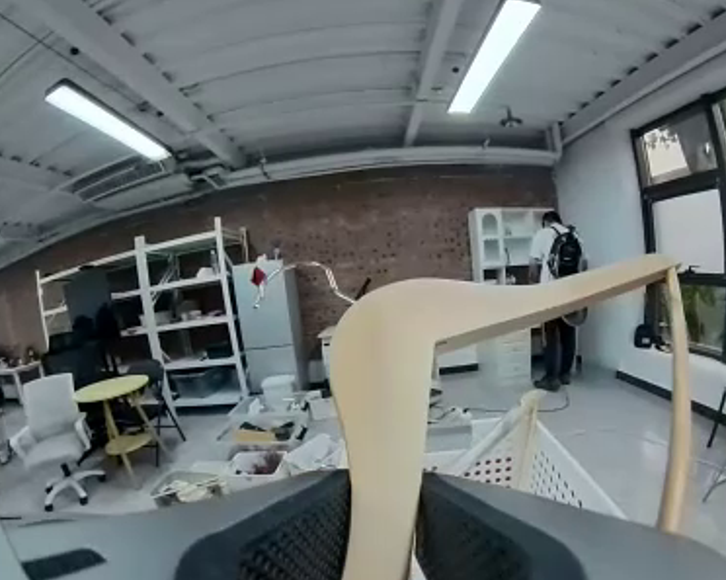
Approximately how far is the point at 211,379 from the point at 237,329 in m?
0.676

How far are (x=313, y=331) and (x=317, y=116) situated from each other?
8.053ft

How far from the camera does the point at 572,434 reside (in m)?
1.745

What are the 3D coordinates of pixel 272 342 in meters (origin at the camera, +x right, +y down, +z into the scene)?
(-0.958, 0.537, 2.995)

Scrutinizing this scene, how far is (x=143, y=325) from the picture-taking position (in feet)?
10.481

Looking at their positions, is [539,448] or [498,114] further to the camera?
[498,114]

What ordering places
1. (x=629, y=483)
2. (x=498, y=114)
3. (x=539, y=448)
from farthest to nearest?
(x=498, y=114) > (x=629, y=483) > (x=539, y=448)

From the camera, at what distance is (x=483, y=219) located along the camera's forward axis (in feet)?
10.695

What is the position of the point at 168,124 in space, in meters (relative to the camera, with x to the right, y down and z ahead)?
(-1.929, -1.688, 2.532)

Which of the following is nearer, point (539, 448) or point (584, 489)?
point (584, 489)

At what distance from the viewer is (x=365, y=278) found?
11.838ft

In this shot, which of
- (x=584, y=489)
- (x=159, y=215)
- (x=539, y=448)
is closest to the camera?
(x=584, y=489)

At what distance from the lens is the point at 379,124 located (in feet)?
10.433

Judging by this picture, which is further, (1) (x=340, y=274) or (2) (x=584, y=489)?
(1) (x=340, y=274)

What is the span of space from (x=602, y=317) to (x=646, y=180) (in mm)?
1598

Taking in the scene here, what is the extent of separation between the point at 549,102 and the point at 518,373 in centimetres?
296.1

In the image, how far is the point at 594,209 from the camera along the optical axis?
282.9 centimetres

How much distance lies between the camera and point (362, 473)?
0.275 feet

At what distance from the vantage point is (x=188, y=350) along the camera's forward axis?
3586 millimetres

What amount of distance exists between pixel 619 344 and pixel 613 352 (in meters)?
0.126

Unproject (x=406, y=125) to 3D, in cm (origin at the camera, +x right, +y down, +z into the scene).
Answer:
(44.4, -178.4, 300.2)

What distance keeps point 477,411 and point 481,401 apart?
209 mm

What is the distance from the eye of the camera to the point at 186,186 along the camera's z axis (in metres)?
3.388
